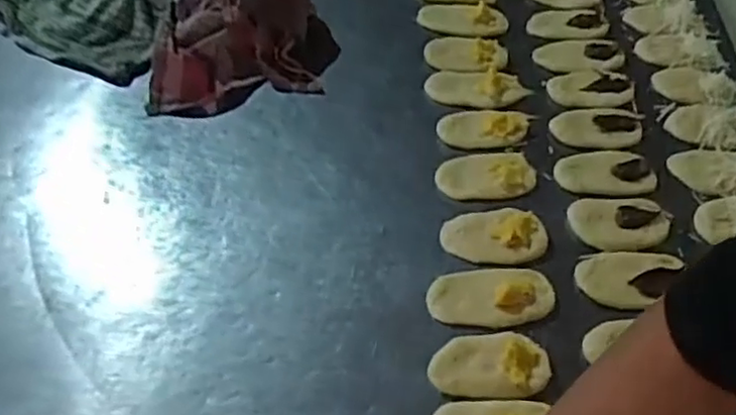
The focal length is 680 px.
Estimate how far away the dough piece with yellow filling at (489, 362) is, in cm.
53.4
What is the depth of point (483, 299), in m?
0.569
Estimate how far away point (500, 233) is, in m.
0.601
